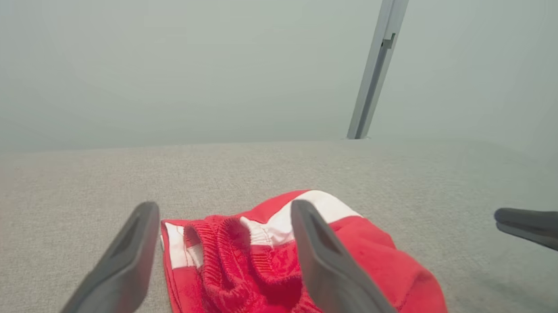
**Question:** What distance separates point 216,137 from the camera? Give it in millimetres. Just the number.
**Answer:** 790

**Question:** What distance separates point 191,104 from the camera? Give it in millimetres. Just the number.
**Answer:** 733

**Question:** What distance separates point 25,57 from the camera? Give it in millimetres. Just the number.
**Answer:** 569

